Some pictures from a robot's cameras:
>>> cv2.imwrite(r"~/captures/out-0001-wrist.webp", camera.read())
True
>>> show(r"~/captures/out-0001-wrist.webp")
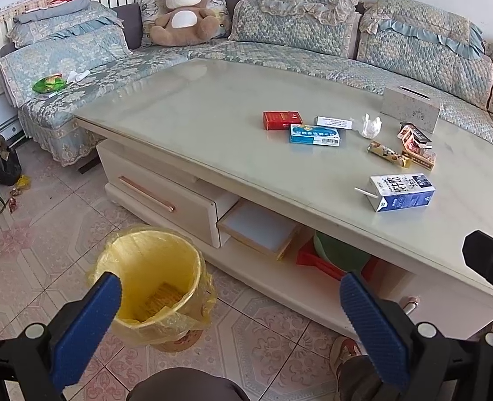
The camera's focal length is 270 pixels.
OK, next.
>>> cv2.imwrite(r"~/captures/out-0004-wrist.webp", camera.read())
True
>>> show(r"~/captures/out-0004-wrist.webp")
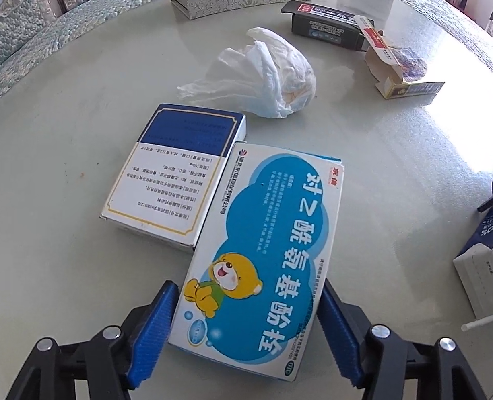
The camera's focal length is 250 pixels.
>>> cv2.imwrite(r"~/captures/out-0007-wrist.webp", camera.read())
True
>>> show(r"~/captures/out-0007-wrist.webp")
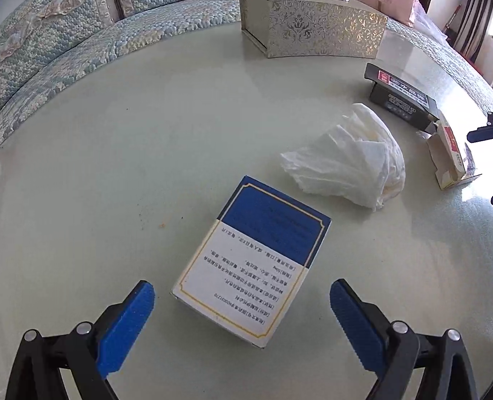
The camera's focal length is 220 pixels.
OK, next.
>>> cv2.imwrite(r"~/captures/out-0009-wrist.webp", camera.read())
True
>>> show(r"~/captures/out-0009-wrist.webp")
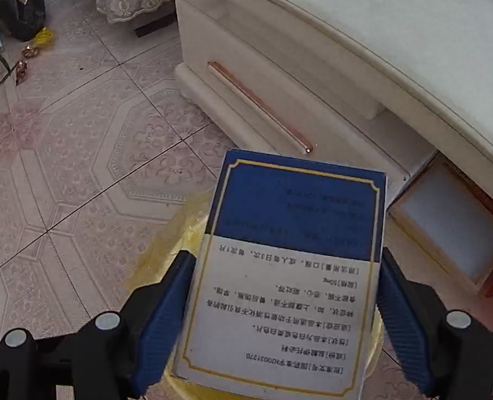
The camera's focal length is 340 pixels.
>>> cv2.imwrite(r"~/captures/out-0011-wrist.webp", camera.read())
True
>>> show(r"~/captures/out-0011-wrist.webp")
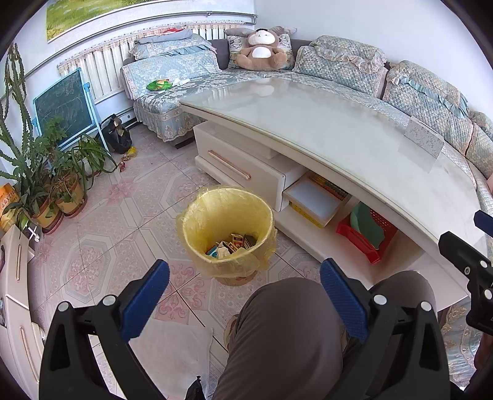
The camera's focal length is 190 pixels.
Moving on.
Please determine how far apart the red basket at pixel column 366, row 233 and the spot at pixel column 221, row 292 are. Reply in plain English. Roughly 57.4 cm.
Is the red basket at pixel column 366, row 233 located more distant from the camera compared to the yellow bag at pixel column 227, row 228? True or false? false
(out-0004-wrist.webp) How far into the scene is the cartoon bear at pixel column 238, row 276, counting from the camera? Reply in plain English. That's 10.6 cm.
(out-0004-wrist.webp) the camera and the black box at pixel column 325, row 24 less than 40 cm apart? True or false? true
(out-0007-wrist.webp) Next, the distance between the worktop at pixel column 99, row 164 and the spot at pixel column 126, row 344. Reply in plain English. Best guess: 17.2 cm.
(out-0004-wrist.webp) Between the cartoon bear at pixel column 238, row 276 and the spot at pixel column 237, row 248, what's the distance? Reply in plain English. About 1.3 cm, straight-line.
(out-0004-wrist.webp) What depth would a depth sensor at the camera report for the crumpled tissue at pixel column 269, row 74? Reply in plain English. It's 13.8 cm away.
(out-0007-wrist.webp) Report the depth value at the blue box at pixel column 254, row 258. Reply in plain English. I'd say 11.6 cm.
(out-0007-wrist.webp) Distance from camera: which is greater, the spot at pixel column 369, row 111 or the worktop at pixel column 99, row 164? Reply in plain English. The worktop at pixel column 99, row 164 is further.
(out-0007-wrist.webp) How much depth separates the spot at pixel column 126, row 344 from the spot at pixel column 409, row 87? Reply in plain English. 11.5 cm farther.
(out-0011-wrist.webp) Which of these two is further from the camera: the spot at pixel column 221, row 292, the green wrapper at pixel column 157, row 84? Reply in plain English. The green wrapper at pixel column 157, row 84 lies farther out.
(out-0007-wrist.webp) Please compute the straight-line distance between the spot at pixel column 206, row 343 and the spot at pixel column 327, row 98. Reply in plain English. About 24.1 cm, straight-line.
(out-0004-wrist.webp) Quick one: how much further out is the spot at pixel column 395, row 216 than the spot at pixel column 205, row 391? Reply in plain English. The spot at pixel column 395, row 216 sits 3.6 cm further back.
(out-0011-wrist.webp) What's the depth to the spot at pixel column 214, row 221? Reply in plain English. 66.0 cm from the camera.
